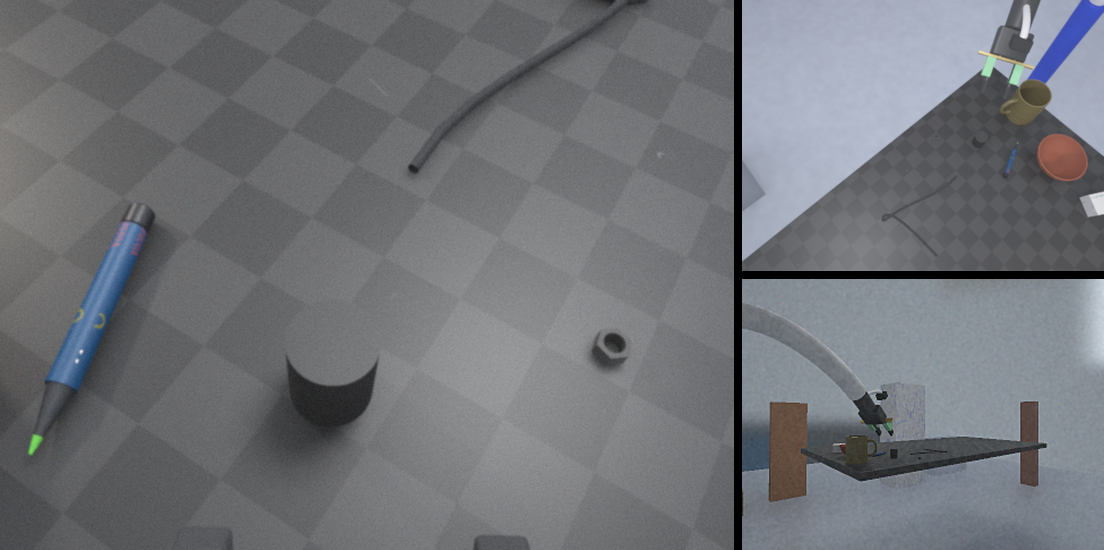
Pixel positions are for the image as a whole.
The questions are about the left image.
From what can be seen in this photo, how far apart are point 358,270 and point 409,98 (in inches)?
4.21

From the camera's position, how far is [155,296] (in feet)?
0.901

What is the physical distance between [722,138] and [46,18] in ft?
1.163

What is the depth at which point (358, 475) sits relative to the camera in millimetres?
242

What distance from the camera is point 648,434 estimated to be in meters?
0.257

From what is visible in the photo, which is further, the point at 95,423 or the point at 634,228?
the point at 634,228

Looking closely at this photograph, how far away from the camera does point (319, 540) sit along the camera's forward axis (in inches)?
9.06

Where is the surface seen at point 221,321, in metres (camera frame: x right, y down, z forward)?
(-0.058, 0.019, 0.271)

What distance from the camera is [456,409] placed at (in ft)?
0.845

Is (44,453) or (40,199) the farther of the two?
(40,199)

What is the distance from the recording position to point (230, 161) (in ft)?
1.030

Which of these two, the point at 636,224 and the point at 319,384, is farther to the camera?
the point at 636,224

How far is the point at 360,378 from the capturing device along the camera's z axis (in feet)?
0.720

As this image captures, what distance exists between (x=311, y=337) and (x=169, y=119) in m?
0.158

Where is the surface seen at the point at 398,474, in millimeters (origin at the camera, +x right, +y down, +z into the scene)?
(11, 72, 243)

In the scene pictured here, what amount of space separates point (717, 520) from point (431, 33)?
0.269 meters

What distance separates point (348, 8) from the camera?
377 millimetres
